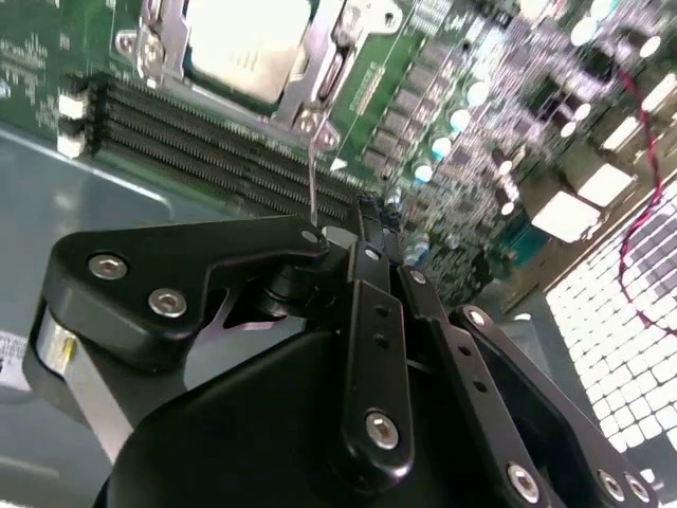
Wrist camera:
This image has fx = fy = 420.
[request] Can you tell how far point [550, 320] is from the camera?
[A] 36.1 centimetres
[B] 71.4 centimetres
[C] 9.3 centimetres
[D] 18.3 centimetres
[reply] [D] 18.3 centimetres
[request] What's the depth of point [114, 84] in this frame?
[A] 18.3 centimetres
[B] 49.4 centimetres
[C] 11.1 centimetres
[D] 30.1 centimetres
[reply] [A] 18.3 centimetres
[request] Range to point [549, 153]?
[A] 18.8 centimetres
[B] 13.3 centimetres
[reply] [A] 18.8 centimetres
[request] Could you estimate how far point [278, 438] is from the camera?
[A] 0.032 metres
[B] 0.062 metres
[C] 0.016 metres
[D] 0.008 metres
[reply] [B] 0.062 metres
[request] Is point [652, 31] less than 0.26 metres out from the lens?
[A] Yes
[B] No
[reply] [A] Yes
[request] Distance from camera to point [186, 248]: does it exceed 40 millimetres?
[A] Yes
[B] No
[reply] [A] Yes
